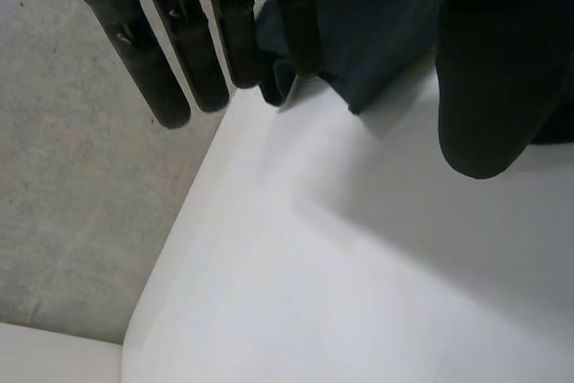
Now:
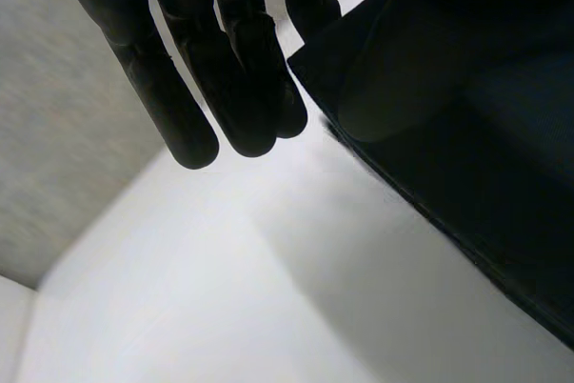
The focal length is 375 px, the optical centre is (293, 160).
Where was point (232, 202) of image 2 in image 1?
[267, 174]
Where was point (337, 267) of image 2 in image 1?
[396, 173]
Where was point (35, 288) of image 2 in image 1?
[122, 343]
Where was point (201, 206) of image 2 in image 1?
[239, 194]
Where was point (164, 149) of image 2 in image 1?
[198, 167]
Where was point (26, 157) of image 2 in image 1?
[71, 215]
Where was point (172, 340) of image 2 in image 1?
[241, 335]
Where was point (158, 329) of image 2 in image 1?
[226, 330]
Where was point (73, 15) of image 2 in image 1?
[71, 63]
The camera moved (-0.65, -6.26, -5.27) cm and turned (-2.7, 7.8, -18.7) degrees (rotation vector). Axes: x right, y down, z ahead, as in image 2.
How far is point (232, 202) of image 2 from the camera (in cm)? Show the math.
In image 1: (267, 174)
Lens distortion: small
Corrected for the turn = (267, 174) rotated by (2.7, -7.8, 18.7) degrees = (215, 139)
Shift in y = 139 - 202 = -63 px
Pixels from centre = 139 - 160 = -21 px
Depth = (focal length × move down - pixels from centre × move ahead) / shift = (375 × (-6.26) - (-21) × (-5.27)) / (-63) = (-2347.5 - 110.67) / (-63) = -2458.17 / (-63) = 39.0 cm
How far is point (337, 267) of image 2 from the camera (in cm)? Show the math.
In image 1: (396, 173)
Lens distortion: small
Corrected for the turn = (396, 173) rotated by (2.7, -7.8, 18.7) degrees = (337, 179)
Shift in y = 179 - 267 = -88 px
Pixels from centre = 179 - 160 = 19 px
Depth = (focal length × move down - pixels from centre × move ahead) / shift = (375 × (-6.26) - 19 × (-5.27)) / (-88) = (-2347.5 - (-100.13)) / (-88) = -2247.37 / (-88) = 25.5 cm
